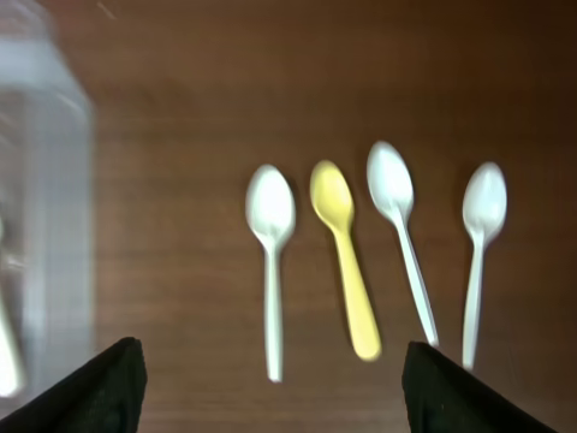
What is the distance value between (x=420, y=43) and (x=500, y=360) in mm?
292

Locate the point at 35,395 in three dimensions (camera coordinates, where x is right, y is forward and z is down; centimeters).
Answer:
(-19.0, 28.2, 13.4)

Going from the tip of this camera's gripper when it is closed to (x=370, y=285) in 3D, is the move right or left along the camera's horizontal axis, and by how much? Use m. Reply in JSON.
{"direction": "right", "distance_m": 0.072}

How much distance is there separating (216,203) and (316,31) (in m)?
0.189

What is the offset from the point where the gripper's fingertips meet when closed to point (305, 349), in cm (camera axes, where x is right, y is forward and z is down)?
(1.8, 21.6, 7.1)

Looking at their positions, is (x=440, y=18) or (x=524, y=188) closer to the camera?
(x=524, y=188)

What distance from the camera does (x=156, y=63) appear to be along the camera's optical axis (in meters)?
0.343

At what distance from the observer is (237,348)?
30.5 centimetres

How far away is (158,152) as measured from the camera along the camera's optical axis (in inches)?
12.91

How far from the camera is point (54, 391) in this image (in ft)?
0.212

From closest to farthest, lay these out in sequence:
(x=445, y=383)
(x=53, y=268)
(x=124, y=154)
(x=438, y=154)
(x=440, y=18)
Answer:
(x=445, y=383) → (x=53, y=268) → (x=124, y=154) → (x=438, y=154) → (x=440, y=18)

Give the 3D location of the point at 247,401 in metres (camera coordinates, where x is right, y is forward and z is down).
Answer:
(-0.032, 0.298, 0.142)

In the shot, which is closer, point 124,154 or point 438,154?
point 124,154

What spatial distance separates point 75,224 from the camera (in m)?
0.309

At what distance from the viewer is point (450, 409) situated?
0.072 m

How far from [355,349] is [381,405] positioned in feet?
0.158

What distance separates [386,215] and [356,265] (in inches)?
2.07

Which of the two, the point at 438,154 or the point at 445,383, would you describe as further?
the point at 438,154

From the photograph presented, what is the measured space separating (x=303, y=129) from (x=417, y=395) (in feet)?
0.933

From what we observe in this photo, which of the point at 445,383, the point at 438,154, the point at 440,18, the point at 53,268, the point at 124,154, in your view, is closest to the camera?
the point at 445,383

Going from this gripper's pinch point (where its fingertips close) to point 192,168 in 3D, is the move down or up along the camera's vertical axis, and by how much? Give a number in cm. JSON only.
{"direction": "up", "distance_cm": 7.5}

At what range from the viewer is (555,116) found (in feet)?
1.234

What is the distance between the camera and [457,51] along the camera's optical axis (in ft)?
1.242

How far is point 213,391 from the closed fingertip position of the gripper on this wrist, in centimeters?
23.2

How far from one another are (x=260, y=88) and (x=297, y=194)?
0.103 meters

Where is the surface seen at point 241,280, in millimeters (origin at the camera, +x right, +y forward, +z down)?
(-39, 315, 52)

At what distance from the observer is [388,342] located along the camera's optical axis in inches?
12.55
